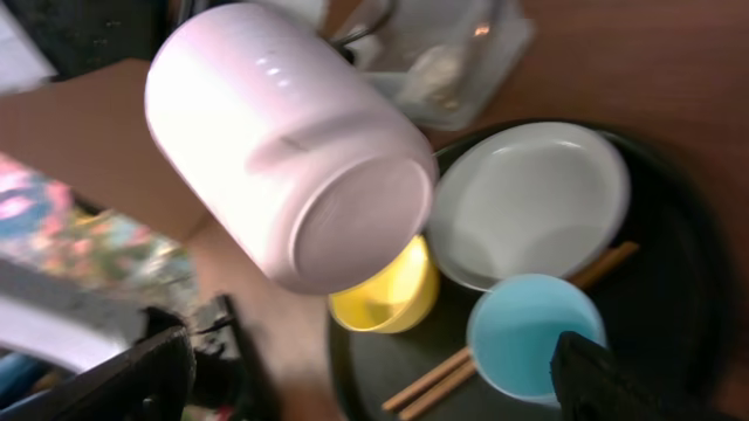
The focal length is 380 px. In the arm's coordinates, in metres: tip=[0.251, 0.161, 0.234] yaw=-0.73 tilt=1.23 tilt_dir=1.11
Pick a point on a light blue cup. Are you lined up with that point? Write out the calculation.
Light blue cup: at (534, 305)
Going straight down, the gripper lands: below the picture
Error right in the picture ≈ 0.001 m
Error up in the picture ≈ 0.086 m
Picture right, in the arm's axes = (cos(yaw), sin(yaw)) = (cos(-0.73), sin(-0.73)) = (0.745, -0.667)
Picture up, in the arm's axes = (-sin(yaw), cos(yaw)) = (0.667, 0.745)
Move = error right · picture right + error up · picture up = 0.001 · (0.745, -0.667) + 0.086 · (0.667, 0.745) = (0.058, 0.063) m
Target = tip + move = (0.251, 0.161) + (0.058, 0.063) = (0.309, 0.224) m
Length of the move = √(0.058² + 0.063²) = 0.086 m
Lined up (within 0.02 m)? 0.086 ≥ 0.02, so no
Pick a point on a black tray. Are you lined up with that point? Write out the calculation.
Black tray: at (661, 298)
Going straight down, the gripper lands: below the picture
Error right in the picture ≈ 0.074 m
Error up in the picture ≈ 0.092 m
Picture right, in the arm's axes = (cos(yaw), sin(yaw)) = (cos(-0.73), sin(-0.73)) = (0.745, -0.667)
Picture up, in the arm's axes = (-sin(yaw), cos(yaw)) = (0.667, 0.745)
Move = error right · picture right + error up · picture up = 0.074 · (0.745, -0.667) + 0.092 · (0.667, 0.745) = (0.116, 0.019) m
Target = tip + move = (0.251, 0.161) + (0.116, 0.019) = (0.367, 0.180) m
Length of the move = √(0.116² + 0.019²) = 0.118 m
Lined up (within 0.02 m)? 0.118 ≥ 0.02, so no
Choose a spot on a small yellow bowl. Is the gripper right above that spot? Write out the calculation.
Small yellow bowl: at (386, 304)
Going straight down, the gripper lands: below the picture
Error right in the picture ≈ -0.166 m
Error up in the picture ≈ 0.161 m
Picture right, in the arm's axes = (cos(yaw), sin(yaw)) = (cos(-0.73), sin(-0.73)) = (0.745, -0.667)
Picture up, in the arm's axes = (-sin(yaw), cos(yaw)) = (0.667, 0.745)
Move = error right · picture right + error up · picture up = -0.166 · (0.745, -0.667) + 0.161 · (0.667, 0.745) = (-0.016, 0.231) m
Target = tip + move = (0.251, 0.161) + (-0.016, 0.231) = (0.235, 0.392) m
Length of the move = √((-0.016)² + 0.231²) = 0.232 m
Lined up (within 0.02 m)? 0.232 ≥ 0.02, so no
